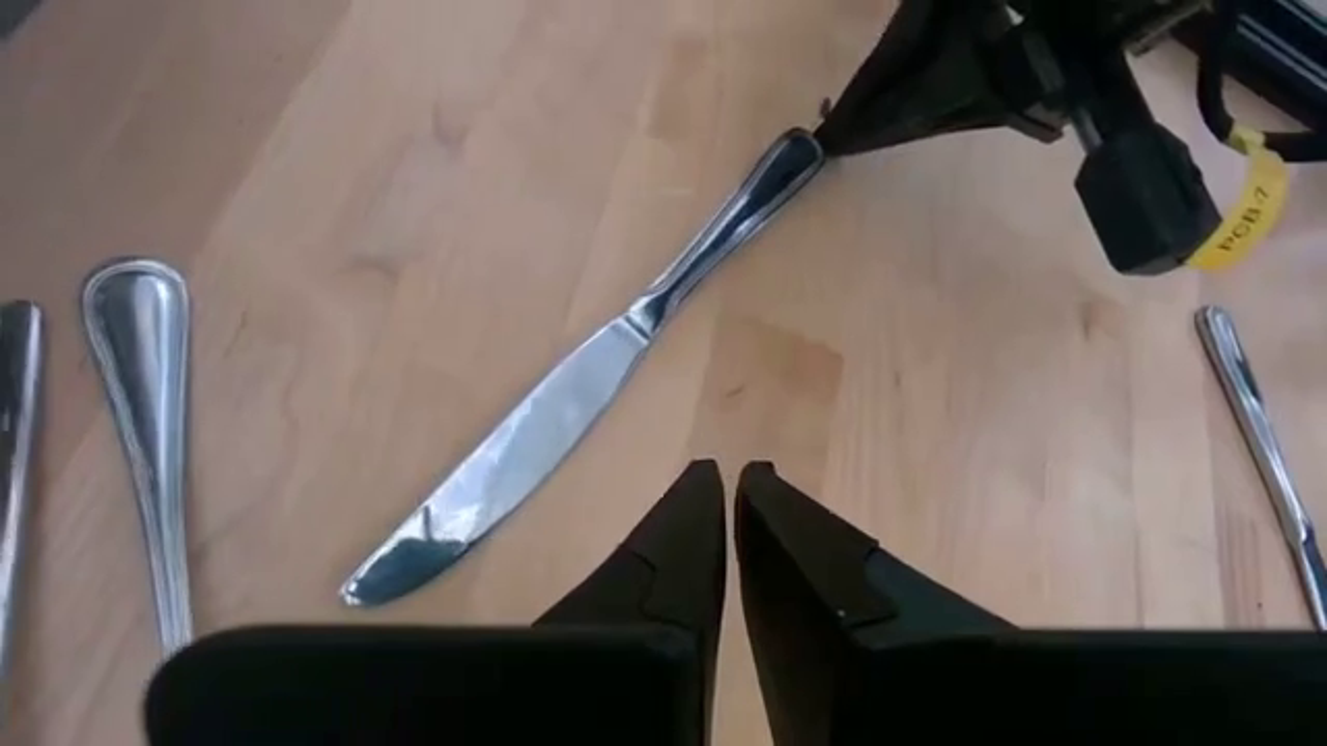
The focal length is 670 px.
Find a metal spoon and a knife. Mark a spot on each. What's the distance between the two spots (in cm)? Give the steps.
Metal spoon: pixel (135, 293), depth ≈ 16.1 cm
Knife: pixel (504, 469), depth ≈ 18.2 cm
Difference across the image ≈ 9.6 cm
Depth difference = 18.2 - 16.1 = 2.1 cm
Distance = √(difference across the image² + depth difference²) = √(9.6² + 2.1²) = 9.8 cm
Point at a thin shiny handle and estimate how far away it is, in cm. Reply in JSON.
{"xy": [791, 164], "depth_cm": 25.0}
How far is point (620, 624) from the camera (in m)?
0.058
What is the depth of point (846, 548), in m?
0.074
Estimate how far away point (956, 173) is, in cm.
28.8
